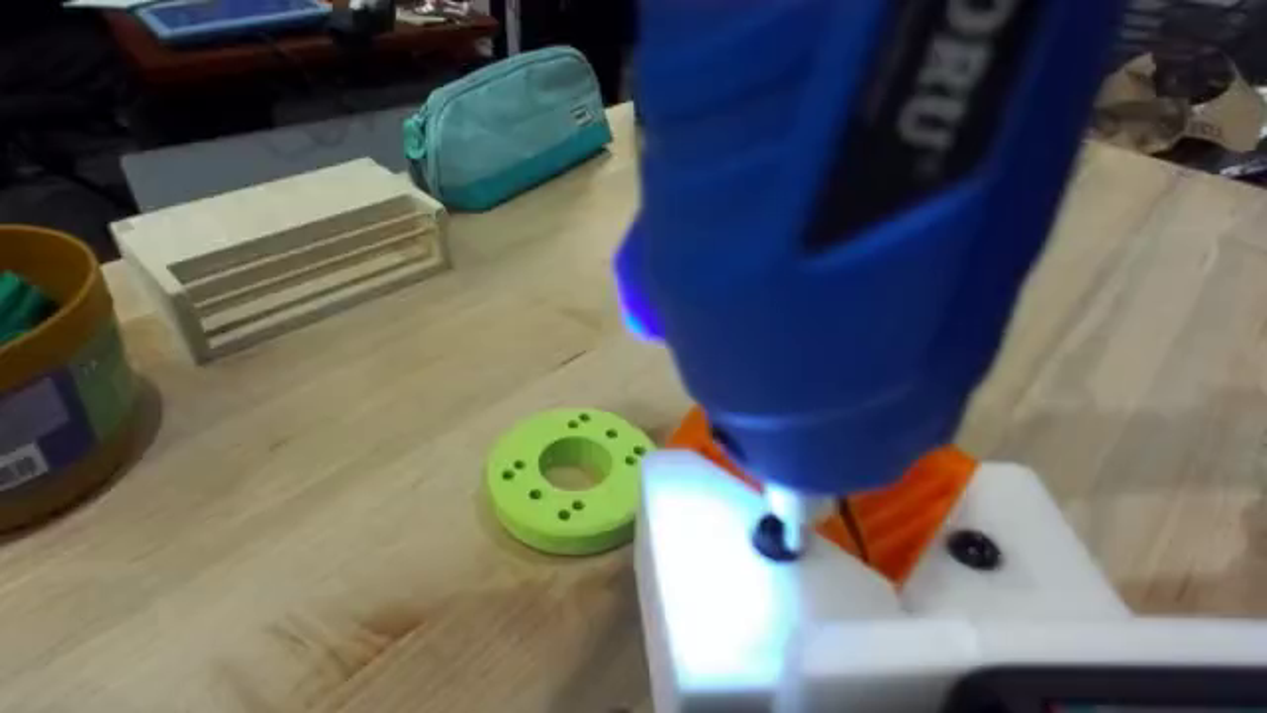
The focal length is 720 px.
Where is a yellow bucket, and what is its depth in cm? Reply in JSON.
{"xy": [68, 383], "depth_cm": 32.1}
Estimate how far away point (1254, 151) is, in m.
1.030
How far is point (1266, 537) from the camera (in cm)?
37.9
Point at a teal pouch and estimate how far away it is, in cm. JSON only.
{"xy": [507, 125], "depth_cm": 62.8}
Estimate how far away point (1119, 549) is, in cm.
36.8
